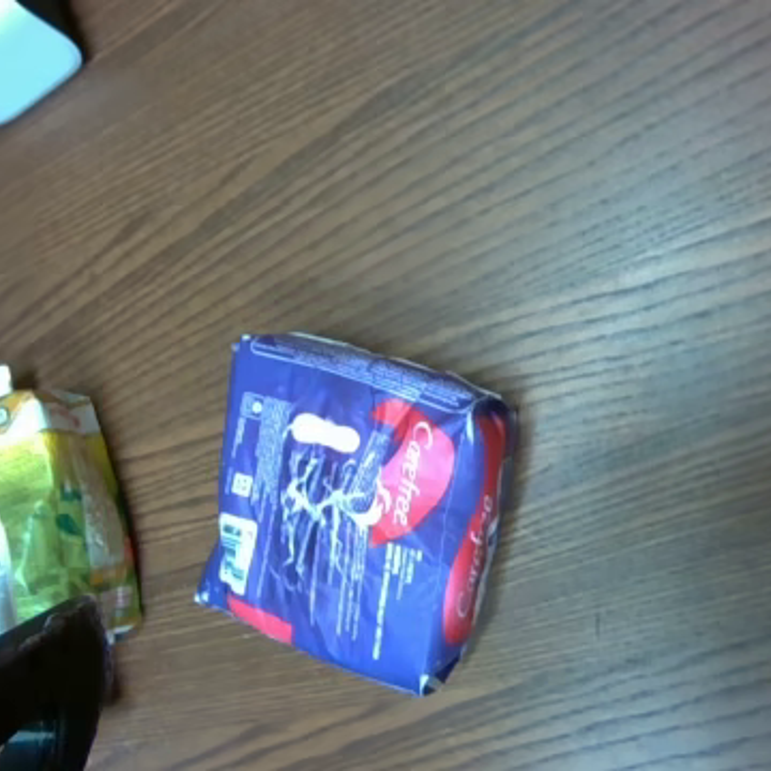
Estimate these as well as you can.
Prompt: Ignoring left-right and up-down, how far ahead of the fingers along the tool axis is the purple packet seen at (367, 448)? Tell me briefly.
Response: 6.6 inches in the pointing direction.

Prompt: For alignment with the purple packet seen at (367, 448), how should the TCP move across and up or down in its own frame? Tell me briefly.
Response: Move 1.2 inches left and 2.6 inches down.

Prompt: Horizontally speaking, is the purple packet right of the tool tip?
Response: no

